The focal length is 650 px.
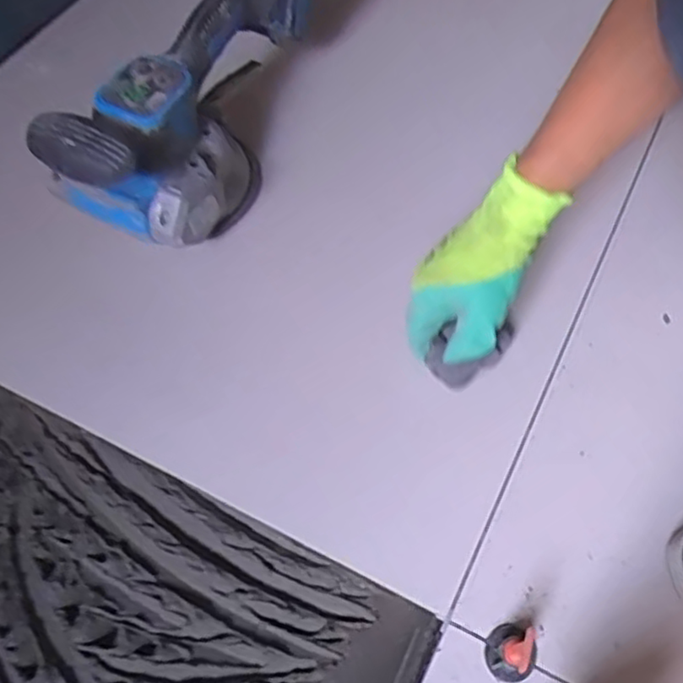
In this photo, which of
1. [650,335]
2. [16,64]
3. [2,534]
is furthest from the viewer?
[16,64]

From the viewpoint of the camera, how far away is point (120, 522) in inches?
18.68

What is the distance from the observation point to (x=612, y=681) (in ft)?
1.317

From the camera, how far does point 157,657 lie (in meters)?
0.432

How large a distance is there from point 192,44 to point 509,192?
28.6cm

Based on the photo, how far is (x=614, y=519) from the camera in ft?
1.509

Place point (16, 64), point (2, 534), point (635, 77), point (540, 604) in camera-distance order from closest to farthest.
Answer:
1. point (635, 77)
2. point (540, 604)
3. point (2, 534)
4. point (16, 64)

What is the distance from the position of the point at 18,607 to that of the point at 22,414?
0.139 meters

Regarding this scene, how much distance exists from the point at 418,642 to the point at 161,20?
70.6cm

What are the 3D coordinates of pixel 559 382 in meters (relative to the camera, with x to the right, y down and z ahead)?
(0.174, 0.033, 0.502)

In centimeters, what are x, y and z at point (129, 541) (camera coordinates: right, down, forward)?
(-14.8, 14.1, 46.9)

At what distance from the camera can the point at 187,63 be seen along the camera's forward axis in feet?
1.754

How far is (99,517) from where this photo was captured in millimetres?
478

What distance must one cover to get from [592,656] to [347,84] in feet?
1.909

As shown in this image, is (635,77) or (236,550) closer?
(635,77)

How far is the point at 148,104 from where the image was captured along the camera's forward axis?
0.499 metres

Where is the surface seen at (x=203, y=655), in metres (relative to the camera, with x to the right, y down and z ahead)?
(-0.090, 0.208, 0.433)

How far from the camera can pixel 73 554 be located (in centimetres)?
46.4

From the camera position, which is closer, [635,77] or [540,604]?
[635,77]

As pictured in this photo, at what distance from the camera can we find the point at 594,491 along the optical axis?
1.542ft

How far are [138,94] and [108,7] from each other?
0.273 metres

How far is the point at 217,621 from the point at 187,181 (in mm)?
322

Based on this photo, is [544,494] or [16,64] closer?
[544,494]
